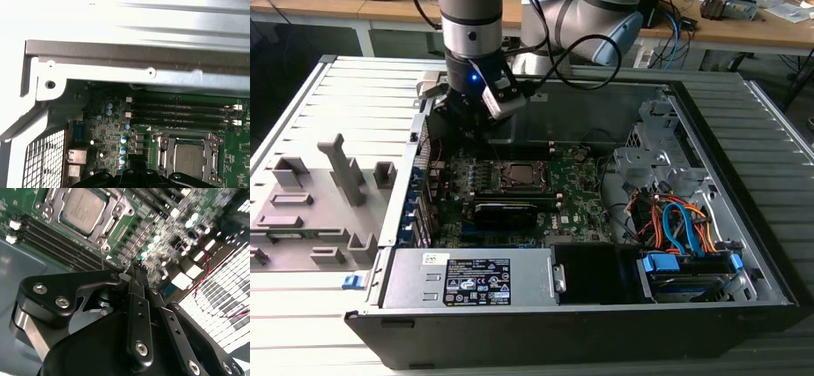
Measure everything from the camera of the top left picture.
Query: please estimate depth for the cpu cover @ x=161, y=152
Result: ~21.6 cm
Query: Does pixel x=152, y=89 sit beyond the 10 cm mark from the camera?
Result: yes
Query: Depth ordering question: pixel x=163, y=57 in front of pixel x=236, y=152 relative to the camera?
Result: yes
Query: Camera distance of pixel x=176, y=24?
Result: ~24.3 cm
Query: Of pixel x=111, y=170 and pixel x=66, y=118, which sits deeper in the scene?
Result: pixel x=111, y=170
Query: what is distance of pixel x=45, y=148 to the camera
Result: ~14.3 cm
